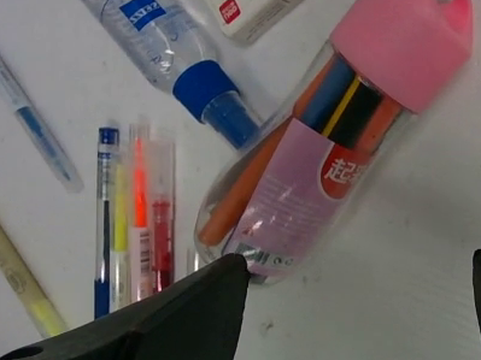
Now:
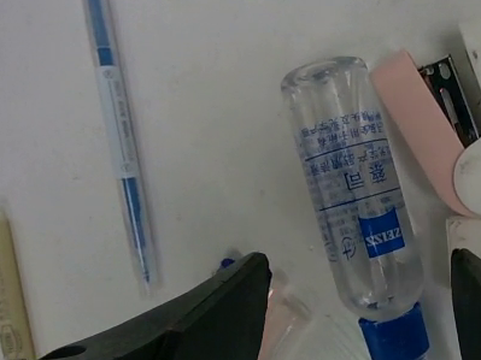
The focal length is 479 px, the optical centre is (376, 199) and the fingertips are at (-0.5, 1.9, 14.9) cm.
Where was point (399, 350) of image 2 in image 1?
[200, 93]
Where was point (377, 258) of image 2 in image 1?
[146, 29]
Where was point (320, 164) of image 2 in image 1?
out of view
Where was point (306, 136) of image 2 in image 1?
out of view
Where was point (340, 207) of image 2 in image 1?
[107, 7]
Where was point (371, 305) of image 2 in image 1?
[166, 70]
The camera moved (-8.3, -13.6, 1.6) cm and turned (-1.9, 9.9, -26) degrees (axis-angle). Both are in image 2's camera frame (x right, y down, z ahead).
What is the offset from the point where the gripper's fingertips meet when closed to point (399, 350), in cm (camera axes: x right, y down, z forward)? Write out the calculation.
Match in image 1: (200, 93)
Lens distortion: small
Without the rotation = (200, 93) rotated by (1.9, -9.9, 26) degrees = (175, -23)
Shift in y = -23 - 350 = -373 px
Pixels from centre = -23 - 199 = -222 px
Depth = (focal length × move down - pixels from centre × move ahead) / shift = (479 × (-13.6) - (-222) × 1.6) / (-373) = (-6514.4 - (-355.2)) / (-373) = -6159.2 / (-373) = 16.5 cm
Right of the camera = (x - centre x) × depth / focal length = (399 - 376) × 16.5 / 479 = 0.8 cm
Down from the camera = (y - centre y) × depth / focal length = (350 - 199) × 16.5 / 479 = 5.2 cm
From the fingertips = (right, down, depth) - fingertips = (0.8, 5.2, 16.5) - (-0.5, 1.9, 14.9) = (1.3, 3.3, 1.6) cm
Is that point where the fingertips would close? no
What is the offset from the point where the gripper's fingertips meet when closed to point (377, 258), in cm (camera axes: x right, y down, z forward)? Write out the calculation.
Match in image 1: (146, 29)
Lens distortion: small
Without the rotation = (146, 29) rotated by (1.9, -9.9, 26) degrees = (149, -117)
Shift in y = -117 - 258 = -375 px
Pixels from centre = -117 - 199 = -316 px
Depth = (focal length × move down - pixels from centre × move ahead) / shift = (479 × (-13.6) - (-316) × 1.6) / (-375) = (-6514.4 - (-505.6)) / (-375) = -6008.8 / (-375) = 16.0 cm
Right of the camera = (x - centre x) × depth / focal length = (377 - 376) × 16.0 / 479 = 0.0 cm
Down from the camera = (y - centre y) × depth / focal length = (258 - 199) × 16.0 / 479 = 2.0 cm
From the fingertips = (right, down, depth) - fingertips = (0.0, 2.0, 16.0) - (-0.5, 1.9, 14.9) = (0.5, 0.1, 1.1) cm
Is that point where the fingertips would close? maybe
